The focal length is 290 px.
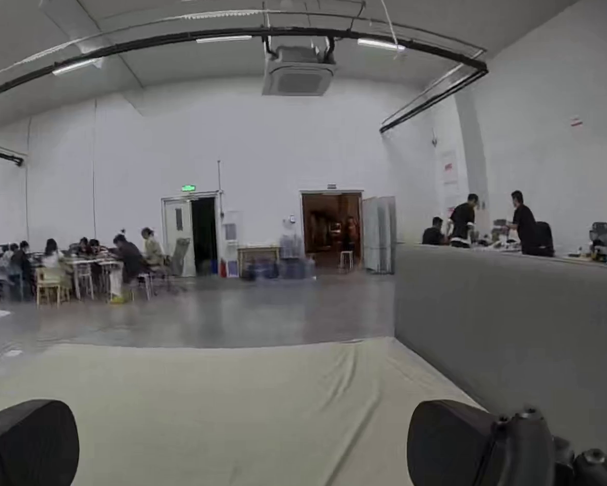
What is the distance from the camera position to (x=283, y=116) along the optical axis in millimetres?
7385

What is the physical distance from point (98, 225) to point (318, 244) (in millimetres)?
6147

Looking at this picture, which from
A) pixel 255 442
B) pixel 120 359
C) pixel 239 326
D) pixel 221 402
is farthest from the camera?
pixel 239 326

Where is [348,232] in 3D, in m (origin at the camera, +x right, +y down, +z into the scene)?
(1.303, -0.299, 8.427)

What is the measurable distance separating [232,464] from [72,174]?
8.71 metres

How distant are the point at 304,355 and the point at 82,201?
7.93 metres

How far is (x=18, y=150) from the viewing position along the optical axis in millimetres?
5728

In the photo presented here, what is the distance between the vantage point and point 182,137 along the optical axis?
22.543ft

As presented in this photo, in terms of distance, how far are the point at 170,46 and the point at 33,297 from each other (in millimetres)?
6313

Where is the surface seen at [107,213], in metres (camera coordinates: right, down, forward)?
(-5.101, -0.857, 6.517)

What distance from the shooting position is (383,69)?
7152 millimetres

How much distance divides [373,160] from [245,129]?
3.54 meters

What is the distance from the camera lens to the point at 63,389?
816 millimetres

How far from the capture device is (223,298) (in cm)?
497.4

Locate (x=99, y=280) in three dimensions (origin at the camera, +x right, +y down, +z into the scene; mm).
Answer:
(-4038, 718, 4834)

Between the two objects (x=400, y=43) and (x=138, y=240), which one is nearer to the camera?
(x=400, y=43)

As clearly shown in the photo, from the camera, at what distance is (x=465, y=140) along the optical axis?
7077 mm

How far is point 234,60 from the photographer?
6.23m

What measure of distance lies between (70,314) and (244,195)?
4.93m

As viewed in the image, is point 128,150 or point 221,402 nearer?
point 221,402

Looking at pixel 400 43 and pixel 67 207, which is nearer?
pixel 400 43

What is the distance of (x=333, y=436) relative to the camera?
750mm

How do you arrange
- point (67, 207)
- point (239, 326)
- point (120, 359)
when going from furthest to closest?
point (67, 207) → point (239, 326) → point (120, 359)
